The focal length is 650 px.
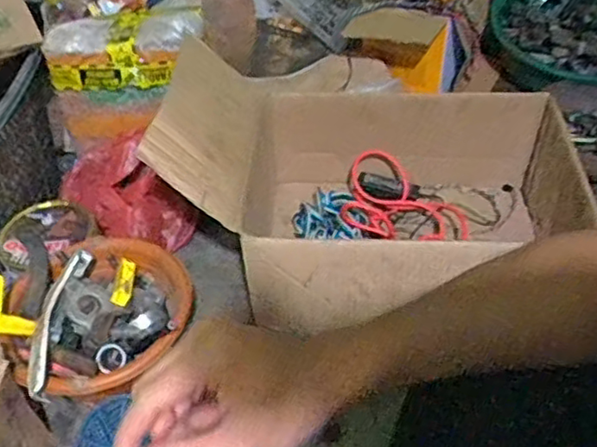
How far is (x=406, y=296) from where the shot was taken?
895 millimetres

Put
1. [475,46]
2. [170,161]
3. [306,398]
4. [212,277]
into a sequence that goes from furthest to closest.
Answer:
[475,46], [212,277], [170,161], [306,398]

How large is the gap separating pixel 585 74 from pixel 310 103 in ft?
1.84

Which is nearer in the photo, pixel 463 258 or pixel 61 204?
pixel 463 258

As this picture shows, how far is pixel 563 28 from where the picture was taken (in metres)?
1.31

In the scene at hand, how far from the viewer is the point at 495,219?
112.8 centimetres

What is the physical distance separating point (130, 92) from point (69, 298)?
0.38 m

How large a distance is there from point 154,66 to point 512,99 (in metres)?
0.59

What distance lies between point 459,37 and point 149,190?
685mm

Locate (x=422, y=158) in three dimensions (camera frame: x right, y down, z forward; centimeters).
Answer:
(22.6, -11.9, 119.5)

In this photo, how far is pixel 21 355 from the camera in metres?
0.85

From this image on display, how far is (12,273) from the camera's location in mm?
974

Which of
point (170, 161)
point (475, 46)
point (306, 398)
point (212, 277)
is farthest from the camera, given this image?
point (475, 46)

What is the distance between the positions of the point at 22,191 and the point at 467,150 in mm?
768

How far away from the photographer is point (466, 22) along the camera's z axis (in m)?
1.28

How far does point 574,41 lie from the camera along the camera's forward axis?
1294 millimetres

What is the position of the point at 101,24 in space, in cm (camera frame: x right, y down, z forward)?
(-32.9, -33.2, 107.9)

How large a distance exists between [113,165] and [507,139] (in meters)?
0.69

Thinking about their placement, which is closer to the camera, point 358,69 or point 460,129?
point 460,129

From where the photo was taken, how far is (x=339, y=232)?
1.09m

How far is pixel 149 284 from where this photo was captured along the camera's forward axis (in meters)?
0.95

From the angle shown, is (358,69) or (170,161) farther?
(358,69)

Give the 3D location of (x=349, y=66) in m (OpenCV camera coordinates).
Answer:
(0.112, -0.346, 1.436)
